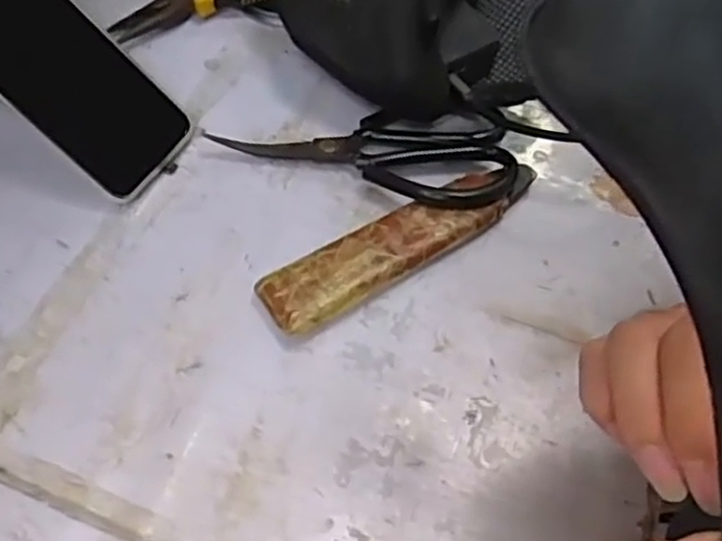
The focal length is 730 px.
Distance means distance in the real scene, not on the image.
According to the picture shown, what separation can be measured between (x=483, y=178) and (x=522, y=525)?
206 mm

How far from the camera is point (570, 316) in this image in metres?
0.42

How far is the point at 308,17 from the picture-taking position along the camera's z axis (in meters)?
0.47

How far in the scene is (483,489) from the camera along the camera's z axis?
367 mm

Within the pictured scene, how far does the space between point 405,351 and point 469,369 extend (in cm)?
3.6

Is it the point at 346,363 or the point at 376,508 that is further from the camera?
the point at 346,363

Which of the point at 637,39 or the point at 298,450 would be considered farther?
the point at 298,450

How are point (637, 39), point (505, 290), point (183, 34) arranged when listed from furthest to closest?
1. point (183, 34)
2. point (505, 290)
3. point (637, 39)

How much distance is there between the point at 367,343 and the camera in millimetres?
403

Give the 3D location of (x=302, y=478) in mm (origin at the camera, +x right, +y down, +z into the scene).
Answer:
(-29, 103, 362)

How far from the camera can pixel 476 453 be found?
0.38 metres

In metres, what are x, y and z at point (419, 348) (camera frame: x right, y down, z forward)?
(0.032, 0.043, 0.404)

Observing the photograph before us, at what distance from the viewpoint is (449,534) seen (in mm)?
354

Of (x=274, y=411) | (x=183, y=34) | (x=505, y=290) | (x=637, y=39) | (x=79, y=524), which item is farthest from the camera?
(x=183, y=34)

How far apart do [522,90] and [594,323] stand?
0.16 meters

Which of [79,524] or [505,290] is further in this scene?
[505,290]

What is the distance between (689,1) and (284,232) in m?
0.28

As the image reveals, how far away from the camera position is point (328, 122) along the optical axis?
1.558 feet

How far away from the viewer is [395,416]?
15.03 inches

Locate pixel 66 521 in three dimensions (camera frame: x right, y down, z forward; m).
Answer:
(-0.138, 0.118, 0.343)

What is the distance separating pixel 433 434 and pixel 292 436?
73 millimetres

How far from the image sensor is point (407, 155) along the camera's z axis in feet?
1.50

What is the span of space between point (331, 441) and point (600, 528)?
0.461ft
